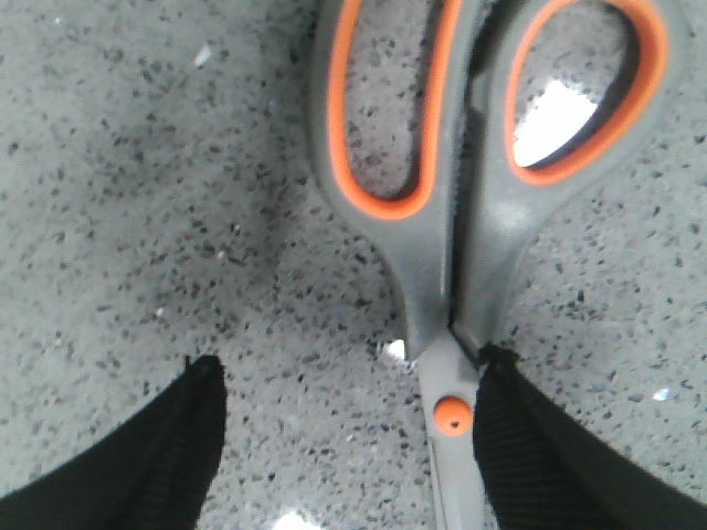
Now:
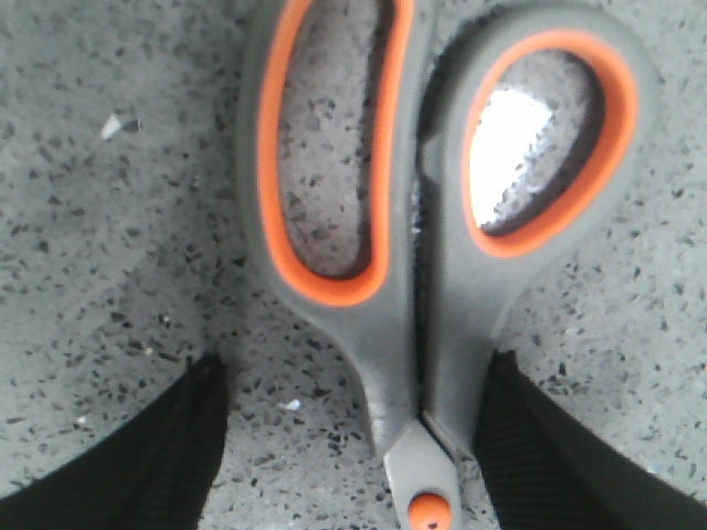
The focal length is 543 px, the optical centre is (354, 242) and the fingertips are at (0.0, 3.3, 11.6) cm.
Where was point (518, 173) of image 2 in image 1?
[555, 113]
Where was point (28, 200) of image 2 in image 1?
[130, 115]
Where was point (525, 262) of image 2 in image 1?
[554, 191]
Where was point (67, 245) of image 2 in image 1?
[160, 157]
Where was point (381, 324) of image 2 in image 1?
[422, 238]
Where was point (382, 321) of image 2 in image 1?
[424, 236]
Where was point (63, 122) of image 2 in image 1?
[164, 49]
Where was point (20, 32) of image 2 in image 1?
out of view
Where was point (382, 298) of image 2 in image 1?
[424, 216]
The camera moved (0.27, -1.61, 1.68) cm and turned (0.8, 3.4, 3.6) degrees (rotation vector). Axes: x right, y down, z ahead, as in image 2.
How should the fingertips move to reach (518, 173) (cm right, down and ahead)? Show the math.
Match in image 1: (555, 113)
Lens distortion: small
With the camera's turn undone = (555, 113) rotated by (-0.8, -3.4, -3.6) degrees = (511, 112)
Parallax in y = 112 − 173 = -61 px
Pixels from centre = 112 − 242 = -130 px
Depth = (focal length × move down − pixels from centre × move ahead) / parallax = (543 × (-1.61) − (-130) × 1.68) / (-61) = (-874.23 − (-218.4)) / (-61) = -655.83 / (-61) = 10.8 cm
Right of the camera = (x − centre x) × depth / focal length = (518 − 354) × 10.8 / 543 = 3.3 cm
Down from the camera = (y − centre y) × depth / focal length = (173 − 242) × 10.8 / 543 = -1.4 cm
Offset = (right, down, depth) − fingertips = (3.3, -1.4, 10.8) − (0.0, 3.3, 11.6) = (3.3, -4.7, -0.8) cm
If I closed now, would that point be between the fingertips? no
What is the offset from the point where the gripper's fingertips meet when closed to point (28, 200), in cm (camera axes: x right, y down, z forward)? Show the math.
Match in image 1: (130, 115)
Lens distortion: small
With the camera's turn undone = (130, 115) rotated by (-0.8, -3.4, -3.6) degrees = (84, 135)
Parallax in y = 135 − 200 = -65 px
Pixels from centre = 135 − 242 = -107 px
Depth = (focal length × move down − pixels from centre × move ahead) / parallax = (543 × (-1.61) − (-107) × 1.68) / (-65) = (-874.23 − (-179.76)) / (-65) = -694.47 / (-65) = 10.7 cm
Right of the camera = (x − centre x) × depth / focal length = (28 − 354) × 10.7 / 543 = -6.4 cm
Down from the camera = (y − centre y) × depth / focal length = (200 − 242) × 10.7 / 543 = -0.8 cm
Offset = (right, down, depth) − fingertips = (-6.4, -0.8, 10.7) − (0.0, 3.3, 11.6) = (-6.4, -4.1, -0.9) cm
If I closed now, would that point be between the fingertips? no
